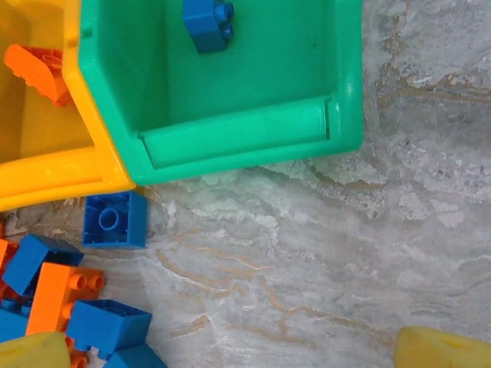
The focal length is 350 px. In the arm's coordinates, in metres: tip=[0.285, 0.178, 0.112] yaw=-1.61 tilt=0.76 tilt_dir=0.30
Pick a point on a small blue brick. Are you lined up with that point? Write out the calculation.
Small blue brick: pixel (207, 20)
Where the gripper would land if lowered straight down: (287, 328)
Gap right in the picture ≈ -0.030 m
Gap up in the picture ≈ 0.173 m
Picture right, in the arm's axes = (cos(yaw), sin(yaw)) = (cos(-1.61), sin(-1.61)) = (-0.039, -0.999)
Picture up, in the arm's axes = (-sin(yaw), cos(yaw)) = (0.999, -0.039)
Move = gap right · picture right + gap up · picture up = -0.030 · (-0.039, -0.999) + 0.173 · (0.999, -0.039) = (0.174, 0.023) m
New position = tip + move = (0.285, 0.178) + (0.174, 0.023) = (0.459, 0.201) m
Distance to move = √(0.174² + 0.023²) = 0.176 m
Lined up (within 0.02 m)? 0.176 ≥ 0.02, so no
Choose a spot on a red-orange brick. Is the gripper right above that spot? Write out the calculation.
Red-orange brick: pixel (38, 70)
Where the gripper would land if lowered straight down: (287, 328)
Gap right in the picture ≈ -0.144 m
Gap up in the picture ≈ 0.162 m
Picture right, in the arm's axes = (cos(yaw), sin(yaw)) = (cos(-1.61), sin(-1.61)) = (-0.039, -0.999)
Picture up, in the arm's axes = (-sin(yaw), cos(yaw)) = (0.999, -0.039)
Move = gap right · picture right + gap up · picture up = -0.144 · (-0.039, -0.999) + 0.162 · (0.999, -0.039) = (0.167, 0.138) m
New position = tip + move = (0.285, 0.178) + (0.167, 0.138) = (0.452, 0.316) m
Distance to move = √(0.167² + 0.138²) = 0.217 m
Lined up (within 0.02 m)? 0.217 ≥ 0.02, so no
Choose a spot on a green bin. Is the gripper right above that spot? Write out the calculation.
Green bin: pixel (235, 144)
Where the gripper would land if lowered straight down: (287, 328)
Gap right in the picture ≈ -0.014 m
Gap up in the picture ≈ 0.089 m
Picture right, in the arm's axes = (cos(yaw), sin(yaw)) = (cos(-1.61), sin(-1.61)) = (-0.039, -0.999)
Picture up, in the arm's axes = (-sin(yaw), cos(yaw)) = (0.999, -0.039)
Move = gap right · picture right + gap up · picture up = -0.014 · (-0.039, -0.999) + 0.089 · (0.999, -0.039) = (0.089, 0.011) m
New position = tip + move = (0.285, 0.178) + (0.089, 0.011) = (0.374, 0.189) m
Distance to move = √(0.089² + 0.011²) = 0.090 m
Lined up (within 0.02 m)? 0.090 ≥ 0.02, so no
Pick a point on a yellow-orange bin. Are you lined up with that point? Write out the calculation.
Yellow-orange bin: pixel (21, 174)
Where the gripper would land if lowered straight down: (287, 328)
Gap right in the picture ≈ -0.143 m
Gap up in the picture ≈ 0.087 m
Picture right, in the arm's axes = (cos(yaw), sin(yaw)) = (cos(-1.61), sin(-1.61)) = (-0.039, -0.999)
Picture up, in the arm's axes = (-sin(yaw), cos(yaw)) = (0.999, -0.039)
Move = gap right · picture right + gap up · picture up = -0.143 · (-0.039, -0.999) + 0.087 · (0.999, -0.039) = (0.092, 0.139) m
New position = tip + move = (0.285, 0.178) + (0.092, 0.139) = (0.377, 0.317) m
Distance to move = √(0.092² + 0.139²) = 0.167 m
Lined up (within 0.02 m)? 0.167 ≥ 0.02, so no
